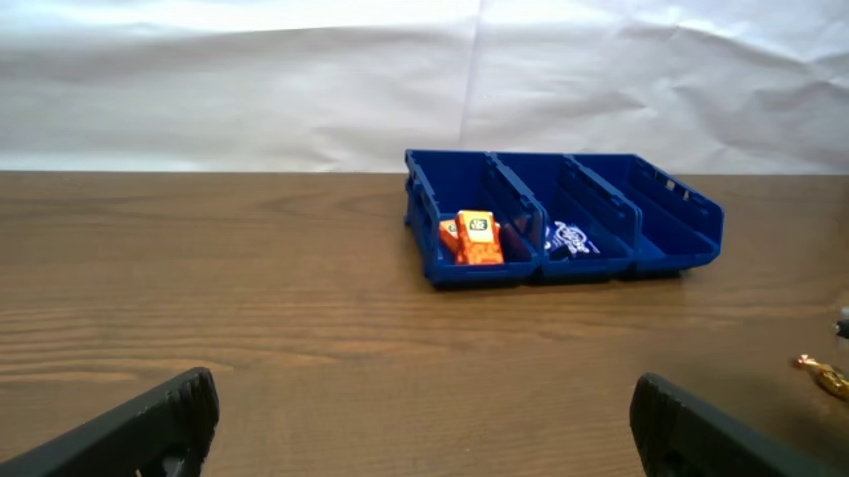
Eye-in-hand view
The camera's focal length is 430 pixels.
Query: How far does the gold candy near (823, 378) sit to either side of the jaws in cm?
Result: 31.1 centimetres right or so.
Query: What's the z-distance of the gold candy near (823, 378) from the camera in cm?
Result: Depth: 33.9 centimetres.
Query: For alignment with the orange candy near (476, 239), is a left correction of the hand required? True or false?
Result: false
